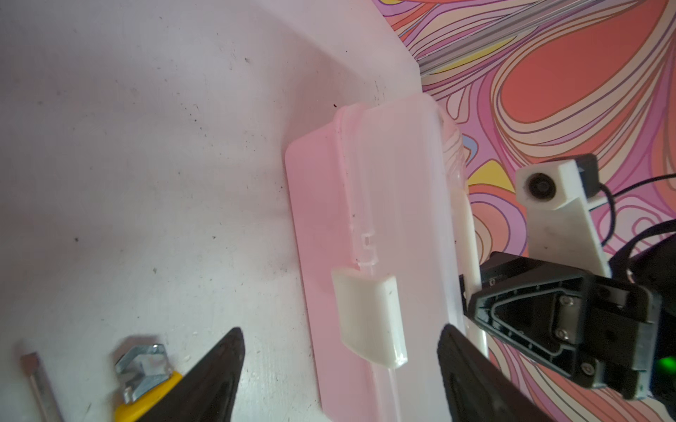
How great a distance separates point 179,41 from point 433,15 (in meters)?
0.584

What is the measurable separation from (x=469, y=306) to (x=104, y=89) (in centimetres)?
24.2

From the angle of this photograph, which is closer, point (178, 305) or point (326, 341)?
point (178, 305)

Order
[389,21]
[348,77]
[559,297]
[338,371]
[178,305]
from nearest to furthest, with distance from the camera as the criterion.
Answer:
1. [178,305]
2. [559,297]
3. [338,371]
4. [348,77]
5. [389,21]

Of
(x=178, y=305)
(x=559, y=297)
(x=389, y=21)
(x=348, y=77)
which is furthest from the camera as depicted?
(x=389, y=21)

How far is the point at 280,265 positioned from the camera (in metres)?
0.200

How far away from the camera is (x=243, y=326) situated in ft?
0.556

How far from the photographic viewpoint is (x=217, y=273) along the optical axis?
158 millimetres

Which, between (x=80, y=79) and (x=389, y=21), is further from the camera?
(x=389, y=21)

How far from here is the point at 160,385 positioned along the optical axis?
0.122m

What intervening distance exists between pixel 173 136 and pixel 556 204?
268 mm

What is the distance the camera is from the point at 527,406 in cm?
5.9

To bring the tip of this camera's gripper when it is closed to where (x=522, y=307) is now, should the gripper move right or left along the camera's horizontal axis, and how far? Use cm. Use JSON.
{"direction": "right", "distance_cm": 13.2}

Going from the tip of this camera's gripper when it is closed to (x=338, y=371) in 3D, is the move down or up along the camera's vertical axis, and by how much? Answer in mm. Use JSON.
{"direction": "down", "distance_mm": 78}

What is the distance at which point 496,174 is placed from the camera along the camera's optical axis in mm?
615

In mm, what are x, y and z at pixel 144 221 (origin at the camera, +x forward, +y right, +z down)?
(130, -108, 8)

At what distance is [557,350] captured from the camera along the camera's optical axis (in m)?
0.157

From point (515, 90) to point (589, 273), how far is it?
595 mm

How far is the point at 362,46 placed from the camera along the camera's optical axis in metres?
0.373

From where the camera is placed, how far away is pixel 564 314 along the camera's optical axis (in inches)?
6.32

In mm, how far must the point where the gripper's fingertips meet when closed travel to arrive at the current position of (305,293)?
129

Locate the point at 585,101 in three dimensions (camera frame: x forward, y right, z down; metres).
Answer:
(0.515, 0.537, -0.216)

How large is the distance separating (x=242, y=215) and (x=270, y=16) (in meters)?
0.180

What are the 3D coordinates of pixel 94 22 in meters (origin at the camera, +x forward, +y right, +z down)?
(0.121, -0.127, -0.089)

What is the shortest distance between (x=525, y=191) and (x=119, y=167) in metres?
0.277

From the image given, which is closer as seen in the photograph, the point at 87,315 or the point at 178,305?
the point at 87,315

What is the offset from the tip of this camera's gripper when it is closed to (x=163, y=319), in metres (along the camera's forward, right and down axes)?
(0.038, -0.099, 0.008)
